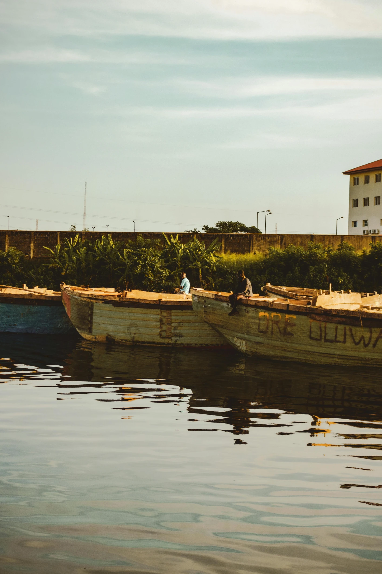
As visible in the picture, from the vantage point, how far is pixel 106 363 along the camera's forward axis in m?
12.5

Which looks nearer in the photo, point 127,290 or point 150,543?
point 150,543

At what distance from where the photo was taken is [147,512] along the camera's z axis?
4118 millimetres

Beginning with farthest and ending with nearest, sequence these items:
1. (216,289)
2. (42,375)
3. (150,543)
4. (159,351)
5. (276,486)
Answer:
(216,289)
(159,351)
(42,375)
(276,486)
(150,543)

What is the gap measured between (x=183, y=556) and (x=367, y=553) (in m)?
1.11

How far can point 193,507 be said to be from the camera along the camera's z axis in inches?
167

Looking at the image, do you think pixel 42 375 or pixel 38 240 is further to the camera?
pixel 38 240

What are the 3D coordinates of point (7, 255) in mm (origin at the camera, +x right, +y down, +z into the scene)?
(-9081, -1546, 29308)

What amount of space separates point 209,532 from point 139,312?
35.0ft

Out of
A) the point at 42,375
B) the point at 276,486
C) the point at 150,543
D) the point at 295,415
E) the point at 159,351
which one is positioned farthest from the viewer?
the point at 159,351

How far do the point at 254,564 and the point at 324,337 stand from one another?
8.80 metres

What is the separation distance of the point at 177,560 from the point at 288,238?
983 inches

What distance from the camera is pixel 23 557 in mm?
3392

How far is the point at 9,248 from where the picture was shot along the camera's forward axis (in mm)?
29703

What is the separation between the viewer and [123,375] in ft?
36.1

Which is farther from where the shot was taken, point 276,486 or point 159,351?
point 159,351

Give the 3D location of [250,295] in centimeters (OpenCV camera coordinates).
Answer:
(130, 19, 1317)

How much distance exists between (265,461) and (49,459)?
6.51ft

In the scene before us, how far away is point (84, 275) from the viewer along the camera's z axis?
26400mm

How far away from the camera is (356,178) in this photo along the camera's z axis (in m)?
60.7

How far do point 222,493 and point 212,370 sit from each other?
23.9 ft

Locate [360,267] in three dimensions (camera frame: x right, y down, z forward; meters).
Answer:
(7.09, -0.80, 25.09)

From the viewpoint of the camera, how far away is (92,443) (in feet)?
19.7
